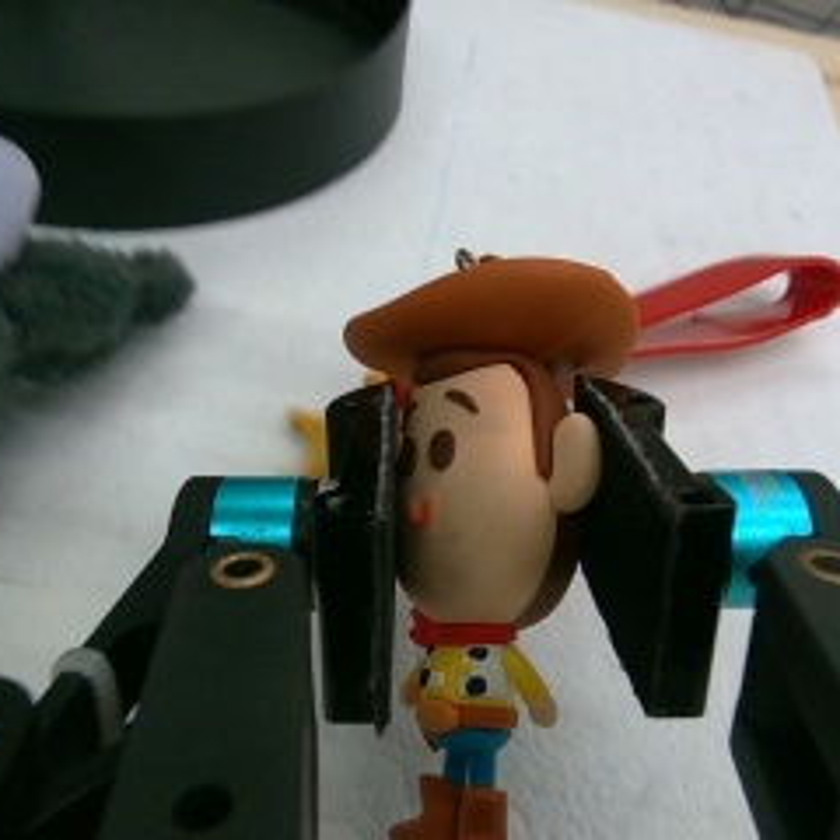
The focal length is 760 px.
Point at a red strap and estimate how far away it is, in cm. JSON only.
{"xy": [736, 299], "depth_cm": 18.9}
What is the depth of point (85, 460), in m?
0.139
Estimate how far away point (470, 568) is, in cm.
8.2
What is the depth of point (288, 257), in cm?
17.9
